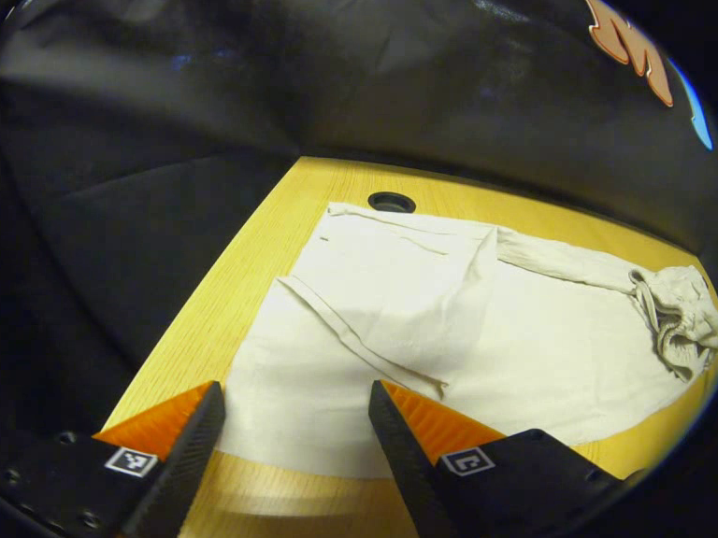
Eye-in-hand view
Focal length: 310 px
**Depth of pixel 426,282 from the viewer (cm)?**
23 cm from the camera.

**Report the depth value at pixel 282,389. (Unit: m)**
Its depth is about 0.15 m.

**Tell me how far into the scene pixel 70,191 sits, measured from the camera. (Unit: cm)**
Roughly 25 cm from the viewpoint.

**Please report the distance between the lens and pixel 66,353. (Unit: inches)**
12 in, roughly.

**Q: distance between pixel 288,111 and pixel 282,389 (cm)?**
I'd say 36 cm.

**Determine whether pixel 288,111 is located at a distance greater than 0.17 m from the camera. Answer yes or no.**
Yes.

